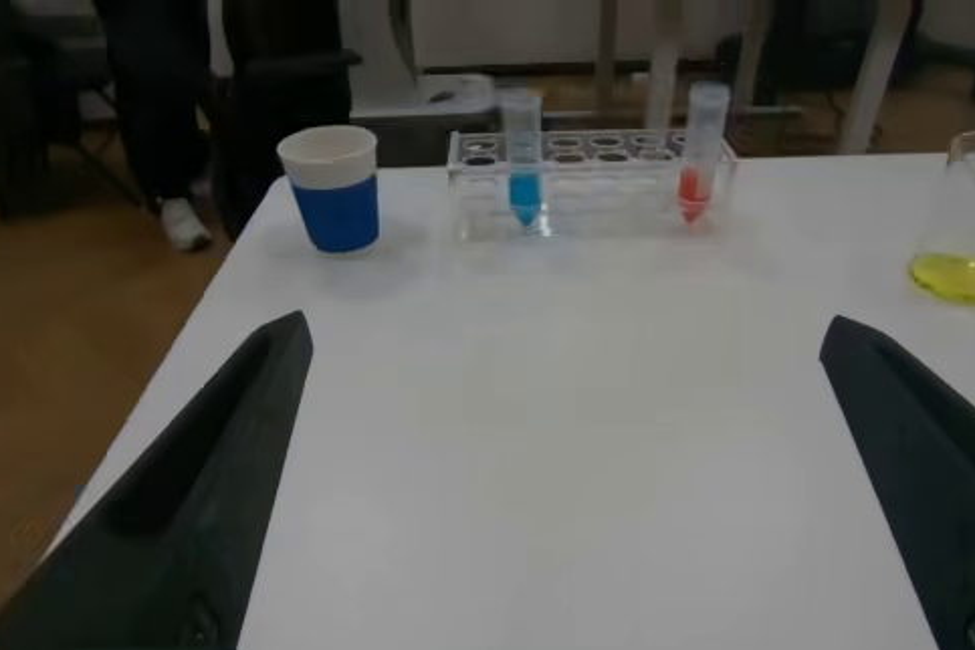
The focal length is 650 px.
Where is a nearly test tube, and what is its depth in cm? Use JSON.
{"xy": [709, 93], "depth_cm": 50.8}
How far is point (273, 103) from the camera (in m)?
1.268
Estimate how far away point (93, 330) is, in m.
1.698
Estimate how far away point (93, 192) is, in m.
2.325
